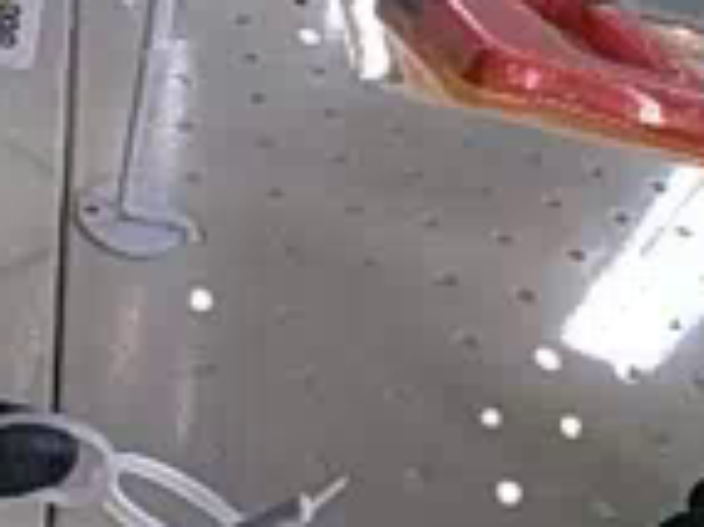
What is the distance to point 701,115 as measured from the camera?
305 mm

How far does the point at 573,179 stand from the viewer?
17.92 inches

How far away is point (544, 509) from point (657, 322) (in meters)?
0.117

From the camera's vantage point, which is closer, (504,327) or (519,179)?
(504,327)

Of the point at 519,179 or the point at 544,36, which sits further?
the point at 519,179

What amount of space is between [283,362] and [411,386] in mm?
41

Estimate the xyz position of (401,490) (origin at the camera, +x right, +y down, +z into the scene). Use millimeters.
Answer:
(13, 62, 292)

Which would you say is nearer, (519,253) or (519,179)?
(519,253)

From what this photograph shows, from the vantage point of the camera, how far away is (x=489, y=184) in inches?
16.88

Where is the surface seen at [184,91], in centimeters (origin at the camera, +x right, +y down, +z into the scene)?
(-6.2, -6.3, 39.5)

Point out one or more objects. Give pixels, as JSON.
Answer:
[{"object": "wire hook", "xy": [145, 499]}]

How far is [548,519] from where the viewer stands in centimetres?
30.6

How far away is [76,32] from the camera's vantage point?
1.313ft

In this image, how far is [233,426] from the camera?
0.284m

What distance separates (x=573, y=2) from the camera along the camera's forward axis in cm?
36.4

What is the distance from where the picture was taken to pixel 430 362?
0.337 metres

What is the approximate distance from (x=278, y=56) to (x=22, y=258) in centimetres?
17.4

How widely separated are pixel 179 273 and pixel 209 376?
0.042 m
